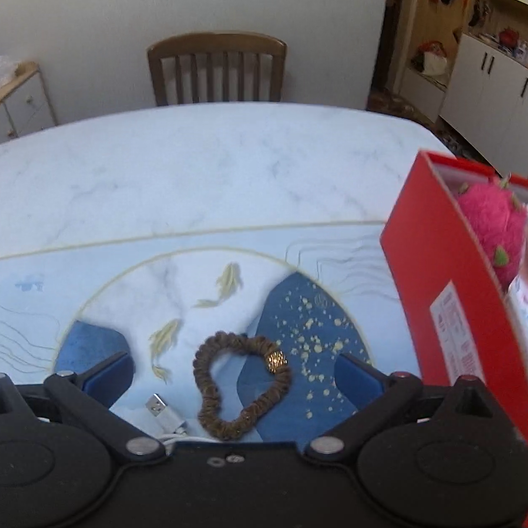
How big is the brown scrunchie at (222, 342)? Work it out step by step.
Actual size ≈ 6.2 cm
Edge pixels: (200, 346), (266, 412)
Size in pixels = √((266 - 200)² + (412 - 346)²) = 93 px
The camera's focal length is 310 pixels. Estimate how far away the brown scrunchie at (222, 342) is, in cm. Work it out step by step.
Distance from the camera = focal length · actual size / size in pixels = 310 · 6.2 / 93 = 20.7 cm
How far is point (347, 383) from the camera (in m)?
0.12
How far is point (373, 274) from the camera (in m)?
0.26
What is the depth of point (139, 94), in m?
0.96
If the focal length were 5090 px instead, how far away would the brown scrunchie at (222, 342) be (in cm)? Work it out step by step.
Distance from the camera = focal length · actual size / size in pixels = 5090 · 6.2 / 93 = 339.3 cm
